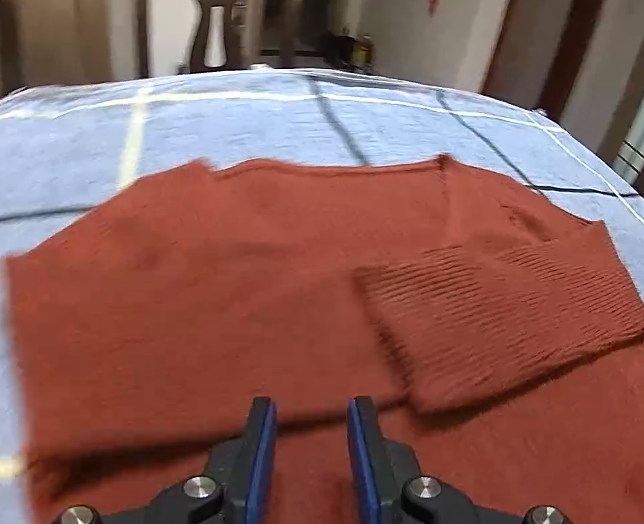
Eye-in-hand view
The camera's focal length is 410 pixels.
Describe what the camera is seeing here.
A rust-red knitted sweater lies on a light blue cloth with crossing lines, with its sleeves folded over the front. Two dark gripper fingers with blue inner edges reach in from the bottom of the view. The background is blurry, with pale walls and dark brown wooden shapes.
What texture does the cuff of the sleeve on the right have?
Ribbed knit
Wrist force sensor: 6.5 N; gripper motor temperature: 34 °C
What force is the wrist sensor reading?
The wrist force sensor reads 6.5 N.
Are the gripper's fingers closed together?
No, there is an open gap between the two fingers.
What's the range from the camera to point (452,509), in m?
0.063 m
delta depth point (440,54) vs point (127,229), in m?
1.982 m
